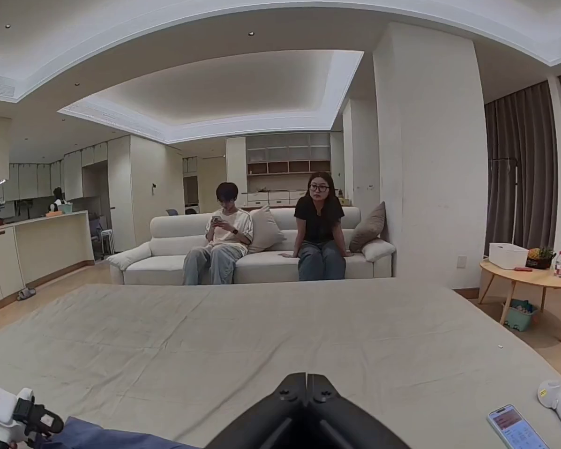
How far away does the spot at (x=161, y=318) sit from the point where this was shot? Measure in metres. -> Roughly 0.87 metres.
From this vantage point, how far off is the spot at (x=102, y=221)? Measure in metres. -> Roughly 5.16 metres.
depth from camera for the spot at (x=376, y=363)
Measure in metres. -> Roughly 0.54 metres.
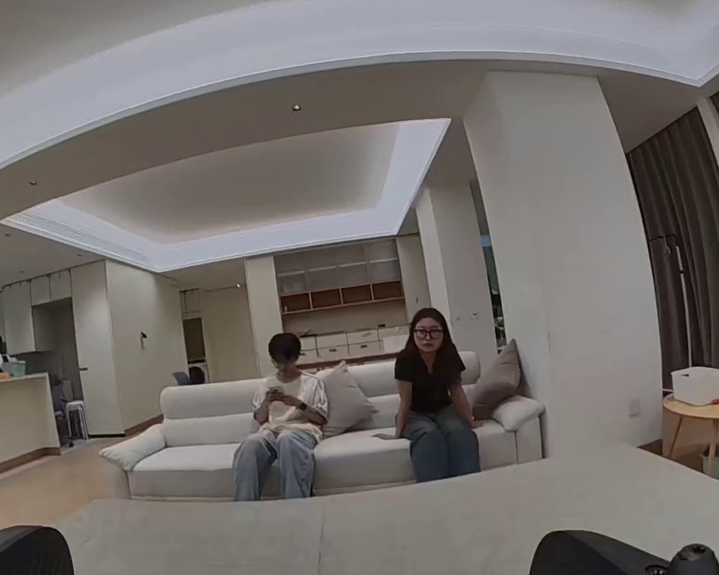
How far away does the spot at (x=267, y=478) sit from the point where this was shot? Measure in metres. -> Roughly 1.93 metres.
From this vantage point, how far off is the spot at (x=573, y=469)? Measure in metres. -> Roughly 1.09 metres.
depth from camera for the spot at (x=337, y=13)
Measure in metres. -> Roughly 1.96 metres.
